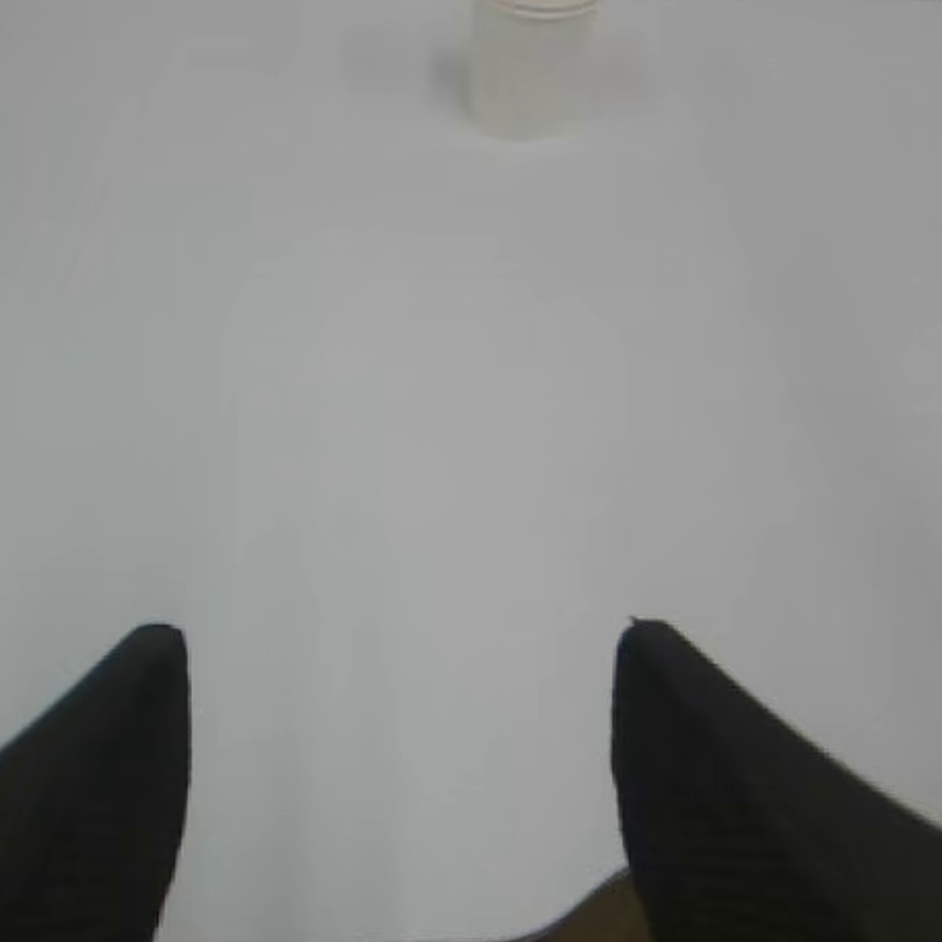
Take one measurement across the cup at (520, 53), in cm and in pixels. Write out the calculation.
Physical size ~ 6.0 cm
Opposite edges: (471, 51), (582, 56)
Size in the image = sqrt((582 - 471)**2 + (56 - 51)**2) = 111 px
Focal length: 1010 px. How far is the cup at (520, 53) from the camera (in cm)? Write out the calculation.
Depth = focal length * physical size / size in the image = 1010 * 6.0 / 111 = 54.6 cm
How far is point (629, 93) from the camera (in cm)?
61.2
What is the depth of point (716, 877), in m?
0.092
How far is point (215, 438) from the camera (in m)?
0.426
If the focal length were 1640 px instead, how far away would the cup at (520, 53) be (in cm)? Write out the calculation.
Depth = focal length * physical size / size in the image = 1640 * 6.0 / 111 = 88.6 cm
